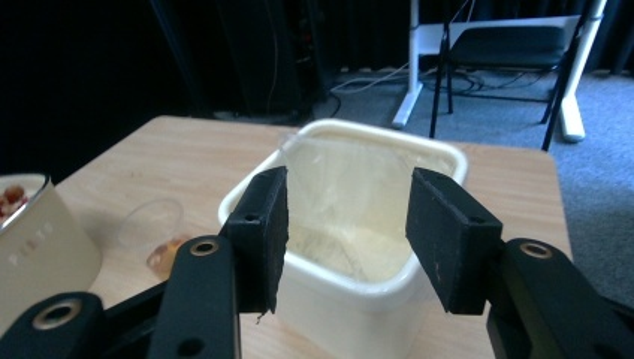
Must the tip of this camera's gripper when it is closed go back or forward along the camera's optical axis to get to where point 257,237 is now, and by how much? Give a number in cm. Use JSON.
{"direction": "back", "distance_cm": 4.0}

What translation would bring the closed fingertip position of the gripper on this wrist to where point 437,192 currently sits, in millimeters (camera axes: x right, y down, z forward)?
(23, -3, -26)

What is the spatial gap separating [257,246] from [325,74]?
1.833 meters

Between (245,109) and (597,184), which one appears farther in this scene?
(245,109)

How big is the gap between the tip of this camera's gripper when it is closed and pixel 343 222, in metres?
0.286

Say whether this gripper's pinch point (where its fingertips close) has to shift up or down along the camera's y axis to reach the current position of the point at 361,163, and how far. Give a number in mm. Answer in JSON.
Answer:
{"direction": "up", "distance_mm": 22}

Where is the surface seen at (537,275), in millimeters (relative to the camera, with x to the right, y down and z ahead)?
(41, 18, 60)

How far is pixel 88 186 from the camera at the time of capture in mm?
591

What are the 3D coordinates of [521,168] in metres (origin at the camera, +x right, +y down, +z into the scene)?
(0.282, -0.015, 0.445)

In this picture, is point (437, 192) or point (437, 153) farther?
point (437, 153)

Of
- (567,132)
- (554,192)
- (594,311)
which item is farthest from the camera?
(567,132)

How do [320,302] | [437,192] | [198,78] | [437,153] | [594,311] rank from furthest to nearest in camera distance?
1. [198,78]
2. [437,153]
3. [320,302]
4. [437,192]
5. [594,311]

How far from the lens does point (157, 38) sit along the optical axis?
4.726 ft

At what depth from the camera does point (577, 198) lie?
45.72 inches

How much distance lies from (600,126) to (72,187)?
6.351 ft

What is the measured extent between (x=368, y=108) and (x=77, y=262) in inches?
68.58

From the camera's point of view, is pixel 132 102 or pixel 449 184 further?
pixel 132 102

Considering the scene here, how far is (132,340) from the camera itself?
0.194 feet

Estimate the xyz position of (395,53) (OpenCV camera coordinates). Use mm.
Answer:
(522, -832, 2140)

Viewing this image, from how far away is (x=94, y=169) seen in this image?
0.637 meters

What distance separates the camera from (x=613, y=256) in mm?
973

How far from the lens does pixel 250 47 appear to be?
153.6 cm

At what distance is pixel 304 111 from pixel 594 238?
1.385m

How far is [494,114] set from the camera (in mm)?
1645

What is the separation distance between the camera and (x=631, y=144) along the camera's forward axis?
132.2cm

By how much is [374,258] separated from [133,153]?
549 millimetres

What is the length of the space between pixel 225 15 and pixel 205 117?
51.5 centimetres
